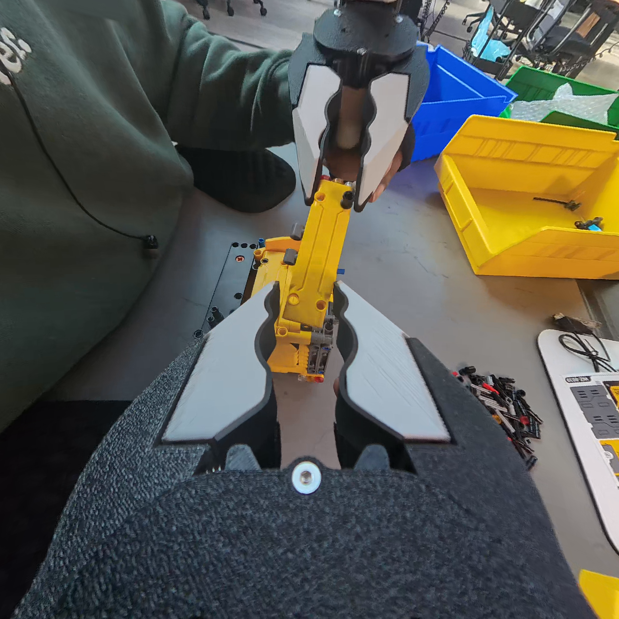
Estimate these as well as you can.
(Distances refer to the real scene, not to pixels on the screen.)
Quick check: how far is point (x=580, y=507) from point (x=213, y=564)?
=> Roughly 350 millimeters in a straight line.
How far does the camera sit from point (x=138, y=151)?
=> Looks like 232 millimeters.
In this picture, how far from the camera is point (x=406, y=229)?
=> Approximately 388 millimeters.
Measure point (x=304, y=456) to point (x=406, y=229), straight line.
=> My estimate is 333 millimeters.
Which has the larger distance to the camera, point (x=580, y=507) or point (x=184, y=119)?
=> The more distant is point (x=184, y=119).
